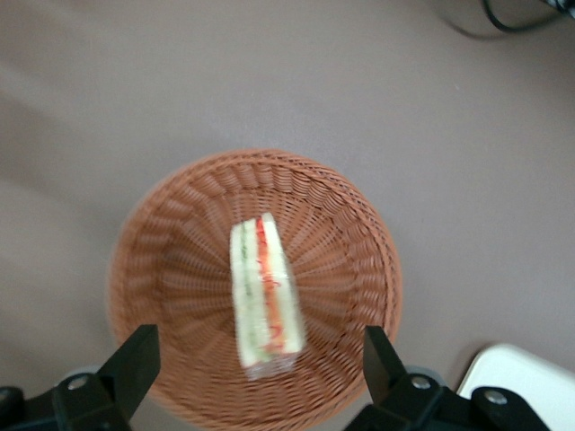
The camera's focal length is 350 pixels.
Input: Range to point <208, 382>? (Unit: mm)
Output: 376mm or so.
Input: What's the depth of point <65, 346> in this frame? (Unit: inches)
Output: About 15.5in from the camera.
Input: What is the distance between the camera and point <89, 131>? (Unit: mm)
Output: Roughly 382mm.
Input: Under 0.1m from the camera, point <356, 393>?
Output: No.
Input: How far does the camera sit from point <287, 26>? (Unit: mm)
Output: I'd estimate 386mm.
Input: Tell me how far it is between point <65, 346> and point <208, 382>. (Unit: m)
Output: My estimate is 0.171m.
